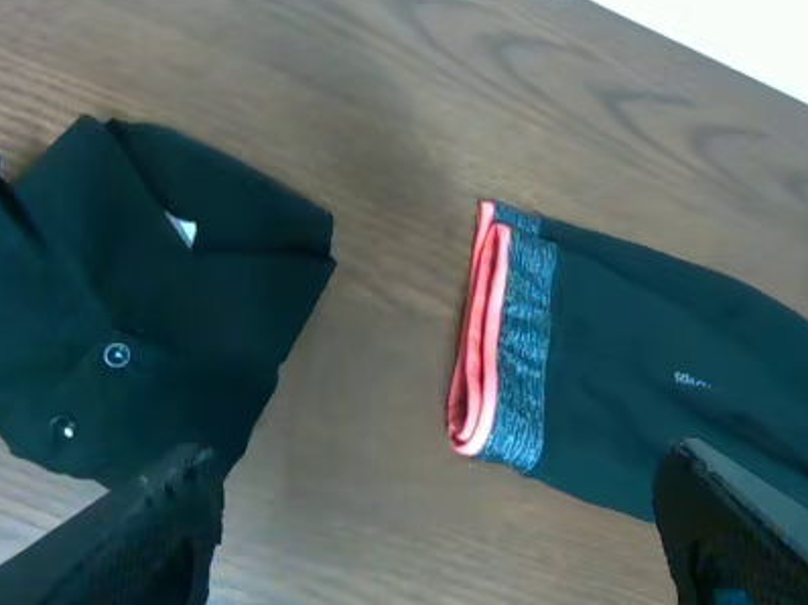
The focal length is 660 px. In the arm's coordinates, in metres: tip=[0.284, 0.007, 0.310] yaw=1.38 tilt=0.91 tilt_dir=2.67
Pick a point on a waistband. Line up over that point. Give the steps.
Waistband: pixel (496, 352)
Spot straight below the gripper: (245, 509)
Error right in the picture ≈ 0.143 m
Error up in the picture ≈ 0.095 m
Picture right, in the arm's axes = (cos(yaw), sin(yaw)) = (cos(1.38), sin(1.38)) = (0.190, 0.982)
Picture up, in the arm's axes = (-sin(yaw), cos(yaw)) = (-0.982, 0.190)
Move = error right · picture right + error up · picture up = 0.143 · (0.190, 0.982) + 0.095 · (-0.982, 0.190) = (-0.066, 0.158) m
Goal = tip + move = (0.284, 0.007) + (-0.066, 0.158) = (0.218, 0.165) m
Length of the move = √((-0.066)² + 0.158²) = 0.171 m
Already lined up (within 0.02 m)? 0.171 ≥ 0.02, so no
